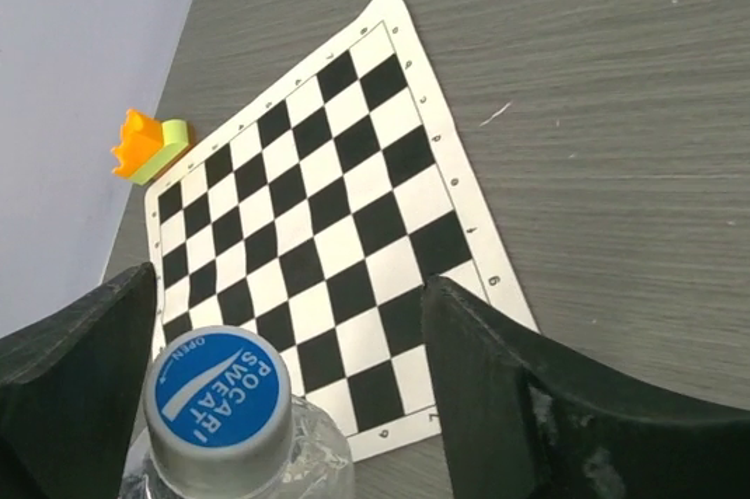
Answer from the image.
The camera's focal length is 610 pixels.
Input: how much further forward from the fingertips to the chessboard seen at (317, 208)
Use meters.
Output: I'd say 0.225 m.
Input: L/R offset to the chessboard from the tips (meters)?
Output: Close to 0.017 m right.
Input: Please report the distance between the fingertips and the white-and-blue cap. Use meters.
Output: About 0.035 m.
